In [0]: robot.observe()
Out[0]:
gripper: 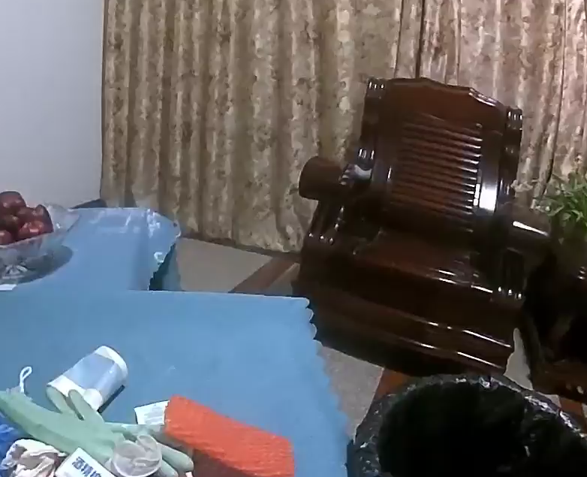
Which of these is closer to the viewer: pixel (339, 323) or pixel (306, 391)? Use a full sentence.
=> Comparing how far pixel (339, 323) and pixel (306, 391) are from the camera, the nearer is pixel (306, 391).
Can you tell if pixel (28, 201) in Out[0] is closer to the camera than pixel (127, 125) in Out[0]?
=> Yes
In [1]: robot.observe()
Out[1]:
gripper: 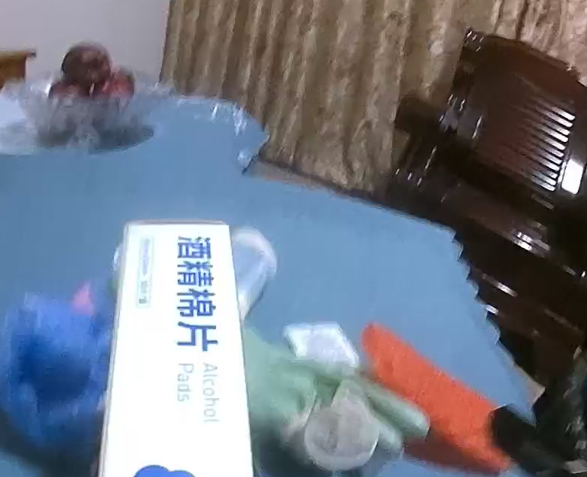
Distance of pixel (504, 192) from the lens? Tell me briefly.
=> Measured from the camera, pixel (504, 192) is 1.74 m away.
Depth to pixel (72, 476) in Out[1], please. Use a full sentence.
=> In camera coordinates, pixel (72, 476) in Out[1] has a depth of 0.19 m.
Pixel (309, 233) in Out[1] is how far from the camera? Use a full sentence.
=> Pixel (309, 233) in Out[1] appears at a camera distance of 0.51 m.
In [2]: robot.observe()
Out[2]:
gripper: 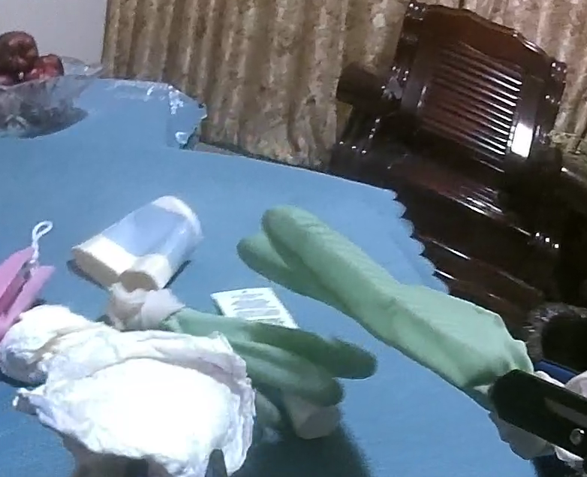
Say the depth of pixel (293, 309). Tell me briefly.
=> Along the camera's viewing axis, pixel (293, 309) is 0.34 m out.
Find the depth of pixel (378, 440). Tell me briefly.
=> In camera coordinates, pixel (378, 440) has a depth of 0.25 m.
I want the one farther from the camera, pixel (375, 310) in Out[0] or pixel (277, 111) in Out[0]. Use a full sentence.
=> As for pixel (375, 310) in Out[0] and pixel (277, 111) in Out[0], the farther away is pixel (277, 111) in Out[0].
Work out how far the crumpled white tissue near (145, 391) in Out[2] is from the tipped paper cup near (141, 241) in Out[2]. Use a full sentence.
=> As the crow flies, the crumpled white tissue near (145, 391) in Out[2] to the tipped paper cup near (141, 241) in Out[2] is 0.22 m.
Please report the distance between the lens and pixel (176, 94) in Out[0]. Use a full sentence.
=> Measured from the camera, pixel (176, 94) in Out[0] is 2.43 m away.
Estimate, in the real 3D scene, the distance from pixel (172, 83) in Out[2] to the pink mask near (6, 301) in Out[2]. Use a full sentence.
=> The distance separating pixel (172, 83) in Out[2] and the pink mask near (6, 301) in Out[2] is roughly 2.32 m.
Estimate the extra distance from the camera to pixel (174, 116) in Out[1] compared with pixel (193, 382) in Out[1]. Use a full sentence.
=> Along the viewing axis, pixel (174, 116) in Out[1] lies beyond pixel (193, 382) in Out[1] by 0.79 m.
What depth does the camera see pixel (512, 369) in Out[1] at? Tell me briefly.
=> The depth of pixel (512, 369) in Out[1] is 0.40 m.
